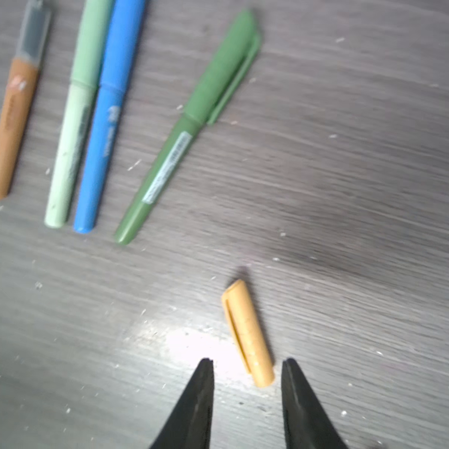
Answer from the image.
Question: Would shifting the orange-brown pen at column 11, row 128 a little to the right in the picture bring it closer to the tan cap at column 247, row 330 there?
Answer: Yes.

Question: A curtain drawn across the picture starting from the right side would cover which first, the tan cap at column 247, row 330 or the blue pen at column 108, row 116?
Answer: The tan cap.

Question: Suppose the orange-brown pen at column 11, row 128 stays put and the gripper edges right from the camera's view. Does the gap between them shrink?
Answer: No.

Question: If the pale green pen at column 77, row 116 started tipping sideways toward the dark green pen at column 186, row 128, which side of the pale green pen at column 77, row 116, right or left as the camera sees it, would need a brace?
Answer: Right.

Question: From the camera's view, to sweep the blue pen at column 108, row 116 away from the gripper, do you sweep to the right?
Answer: No.

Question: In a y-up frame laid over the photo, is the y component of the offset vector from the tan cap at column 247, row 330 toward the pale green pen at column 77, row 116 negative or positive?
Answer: Positive.

